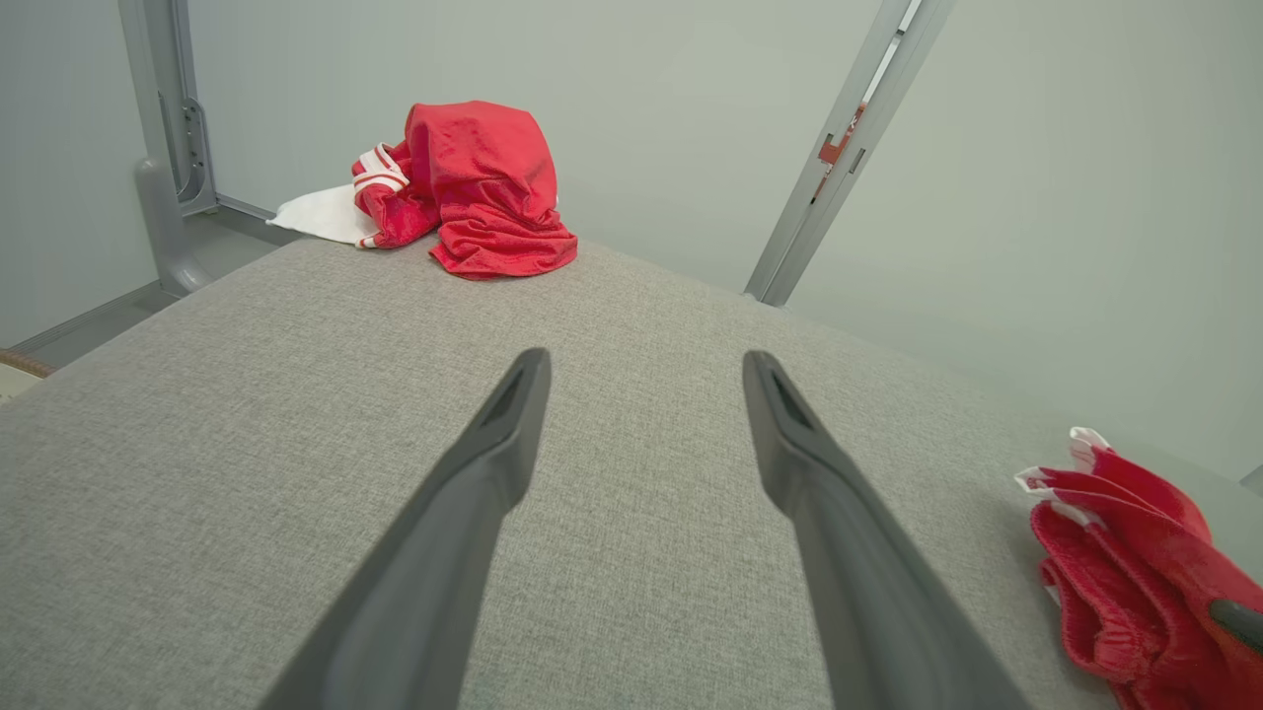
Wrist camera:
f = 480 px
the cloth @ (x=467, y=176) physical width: 152 mm
